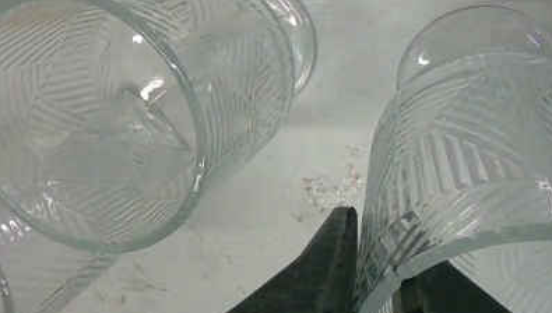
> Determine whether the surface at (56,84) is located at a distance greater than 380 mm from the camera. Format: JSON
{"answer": false}
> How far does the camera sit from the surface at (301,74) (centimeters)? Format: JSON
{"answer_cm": 25.1}
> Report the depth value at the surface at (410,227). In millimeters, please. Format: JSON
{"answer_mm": 103}
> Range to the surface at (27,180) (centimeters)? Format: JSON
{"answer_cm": 16.7}
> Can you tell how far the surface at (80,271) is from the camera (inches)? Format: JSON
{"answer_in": 8.2}
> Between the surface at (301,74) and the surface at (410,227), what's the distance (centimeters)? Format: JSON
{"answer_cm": 15.5}
